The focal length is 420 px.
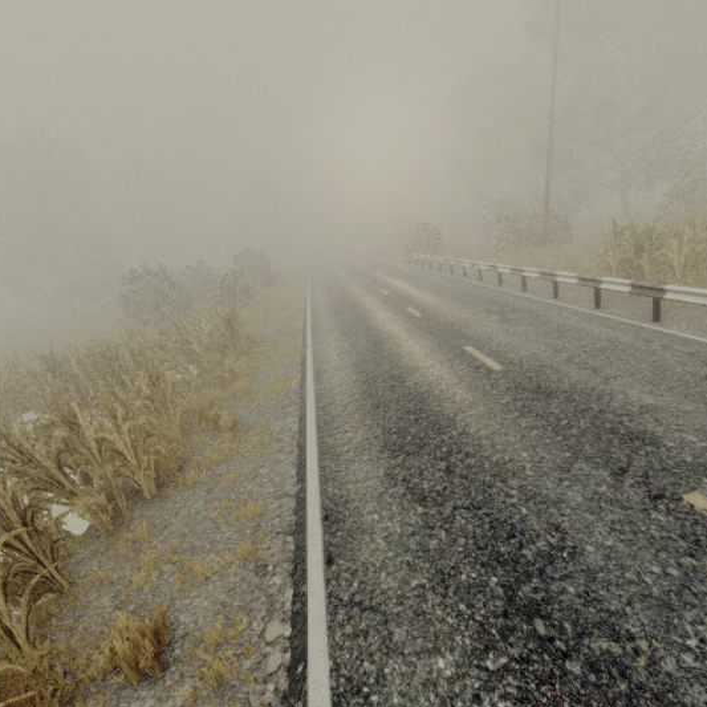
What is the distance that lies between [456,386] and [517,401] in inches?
48.8

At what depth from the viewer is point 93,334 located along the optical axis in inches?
993

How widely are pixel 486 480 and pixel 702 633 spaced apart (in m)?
2.22

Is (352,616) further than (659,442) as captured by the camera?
No

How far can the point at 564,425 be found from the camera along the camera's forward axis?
564cm

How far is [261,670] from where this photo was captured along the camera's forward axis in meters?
3.33

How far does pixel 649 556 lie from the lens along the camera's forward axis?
3444 millimetres

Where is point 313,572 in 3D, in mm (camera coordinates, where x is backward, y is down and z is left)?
(-4093, 2167, 394)

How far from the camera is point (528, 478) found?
472cm

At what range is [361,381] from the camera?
896 cm

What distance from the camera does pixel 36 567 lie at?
4659mm

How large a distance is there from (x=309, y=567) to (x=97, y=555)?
3.06 metres

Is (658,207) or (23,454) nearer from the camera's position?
(23,454)

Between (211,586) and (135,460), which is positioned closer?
(211,586)

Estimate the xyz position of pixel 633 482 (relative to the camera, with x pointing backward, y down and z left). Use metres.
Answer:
(-4.33, 1.32, -2.85)

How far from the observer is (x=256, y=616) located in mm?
3895

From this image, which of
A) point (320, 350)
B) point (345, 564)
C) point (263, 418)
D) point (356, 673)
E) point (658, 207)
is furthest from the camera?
point (658, 207)

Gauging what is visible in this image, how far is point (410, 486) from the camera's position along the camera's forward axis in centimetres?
506

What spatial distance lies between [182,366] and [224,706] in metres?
11.2

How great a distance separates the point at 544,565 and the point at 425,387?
4.43 metres

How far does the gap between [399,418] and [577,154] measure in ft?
98.7

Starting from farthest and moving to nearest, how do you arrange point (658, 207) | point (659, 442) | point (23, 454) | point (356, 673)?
point (658, 207) > point (23, 454) > point (659, 442) > point (356, 673)
